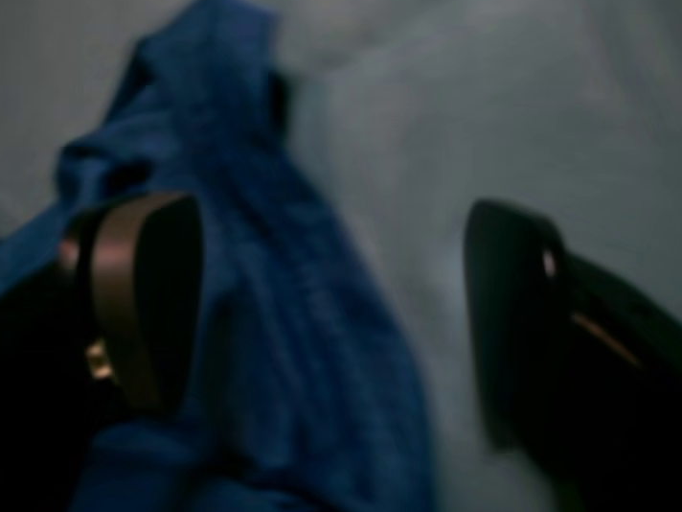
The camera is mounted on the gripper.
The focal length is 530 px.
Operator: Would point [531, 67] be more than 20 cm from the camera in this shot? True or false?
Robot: False.
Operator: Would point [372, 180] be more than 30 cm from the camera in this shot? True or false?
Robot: False.
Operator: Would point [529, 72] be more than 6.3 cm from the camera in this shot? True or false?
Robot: True.
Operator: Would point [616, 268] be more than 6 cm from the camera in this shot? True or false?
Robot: True.
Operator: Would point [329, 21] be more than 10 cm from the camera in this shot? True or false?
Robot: True.
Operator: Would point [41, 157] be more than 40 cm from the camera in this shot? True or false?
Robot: False.
